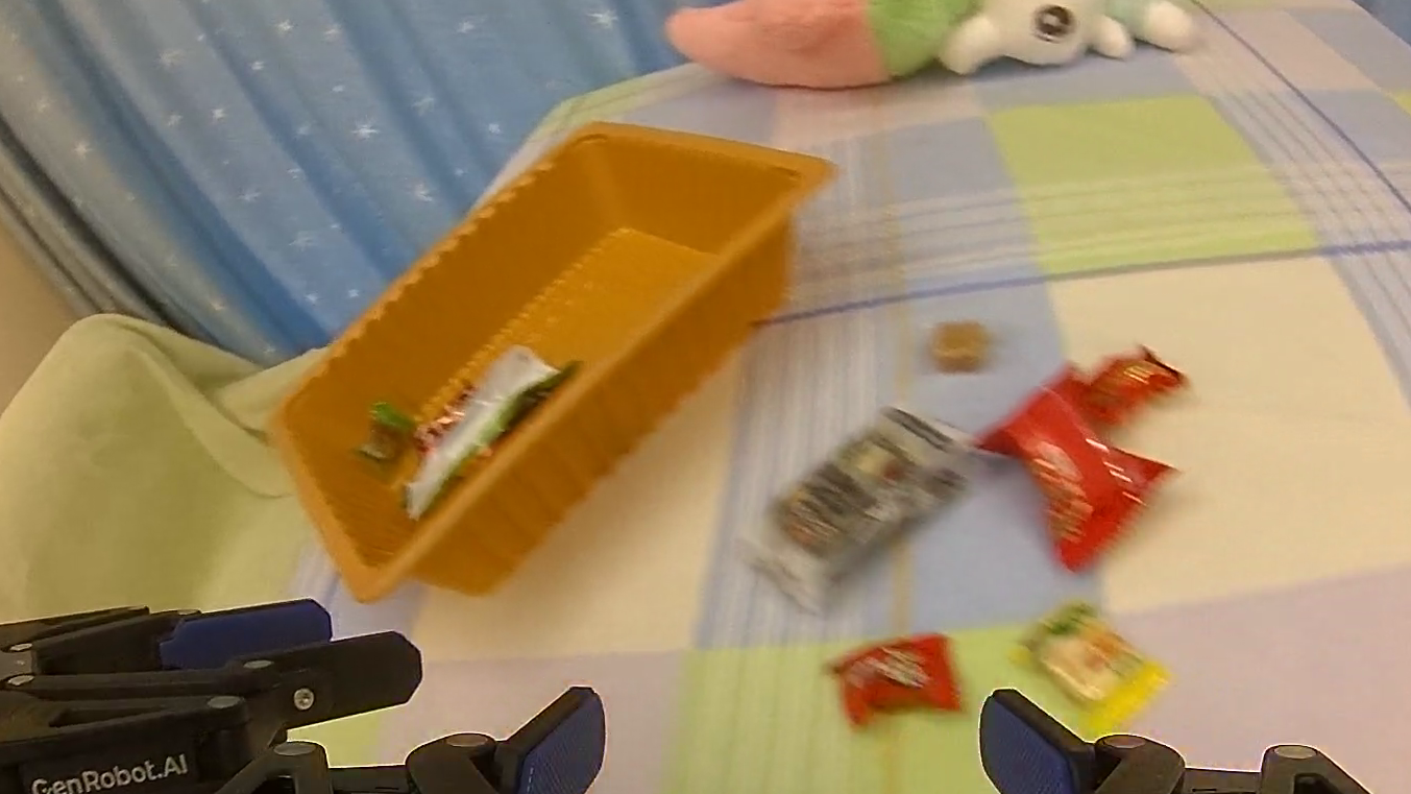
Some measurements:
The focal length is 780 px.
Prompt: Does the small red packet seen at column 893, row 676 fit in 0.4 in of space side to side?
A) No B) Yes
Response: A

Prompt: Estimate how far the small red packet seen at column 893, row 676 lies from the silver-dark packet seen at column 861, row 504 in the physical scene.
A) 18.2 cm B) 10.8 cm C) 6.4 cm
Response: C

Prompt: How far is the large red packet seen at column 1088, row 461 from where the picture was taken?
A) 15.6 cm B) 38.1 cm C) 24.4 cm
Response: C

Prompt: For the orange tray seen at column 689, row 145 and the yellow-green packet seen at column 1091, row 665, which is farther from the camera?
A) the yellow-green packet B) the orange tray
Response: B

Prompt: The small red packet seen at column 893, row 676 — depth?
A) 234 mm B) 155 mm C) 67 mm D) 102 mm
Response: A

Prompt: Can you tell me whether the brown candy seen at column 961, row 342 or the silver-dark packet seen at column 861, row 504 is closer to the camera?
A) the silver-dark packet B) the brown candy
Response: A

